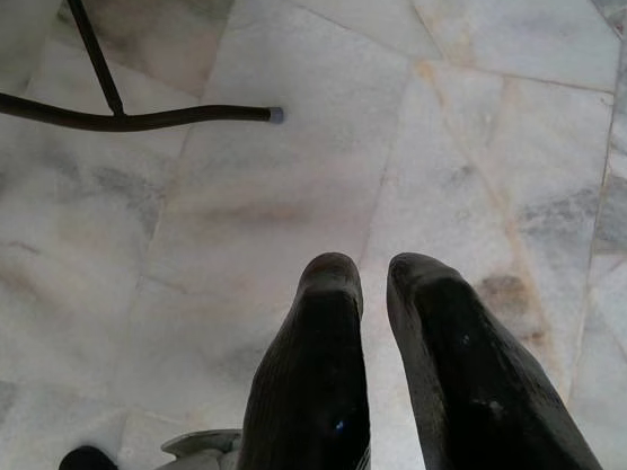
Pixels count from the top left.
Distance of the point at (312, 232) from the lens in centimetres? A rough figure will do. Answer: 71 cm
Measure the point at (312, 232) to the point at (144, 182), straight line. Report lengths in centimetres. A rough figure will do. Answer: 30 cm
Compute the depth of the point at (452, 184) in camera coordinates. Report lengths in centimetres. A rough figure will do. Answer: 70 cm
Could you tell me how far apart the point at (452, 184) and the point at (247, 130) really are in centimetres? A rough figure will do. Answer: 35 cm
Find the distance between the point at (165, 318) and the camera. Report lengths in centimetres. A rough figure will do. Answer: 70 cm
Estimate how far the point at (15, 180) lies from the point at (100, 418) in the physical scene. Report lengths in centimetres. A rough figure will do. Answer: 43 cm
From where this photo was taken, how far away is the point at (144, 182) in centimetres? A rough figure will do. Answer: 76 cm
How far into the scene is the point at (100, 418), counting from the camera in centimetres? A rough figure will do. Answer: 68 cm
